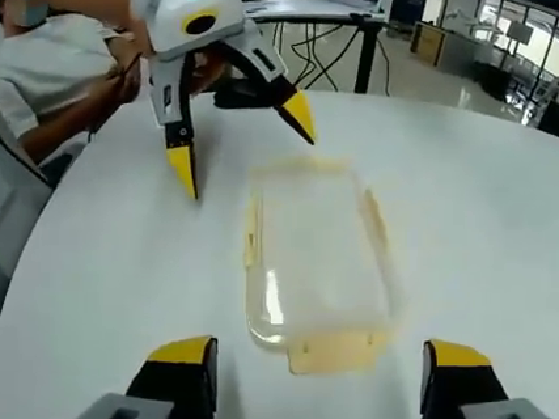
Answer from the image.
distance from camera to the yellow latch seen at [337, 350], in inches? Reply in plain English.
From the lens, the yellow latch seen at [337, 350] is about 6.2 in away.

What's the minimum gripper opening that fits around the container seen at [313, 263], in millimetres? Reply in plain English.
The span of the container seen at [313, 263] from edge to edge is 115 mm.

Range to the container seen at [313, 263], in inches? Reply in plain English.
From the viewpoint of this photo, the container seen at [313, 263] is 8.2 in away.

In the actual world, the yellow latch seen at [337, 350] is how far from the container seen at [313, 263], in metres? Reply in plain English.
A straight line from the yellow latch seen at [337, 350] to the container seen at [313, 263] would be 0.070 m long.

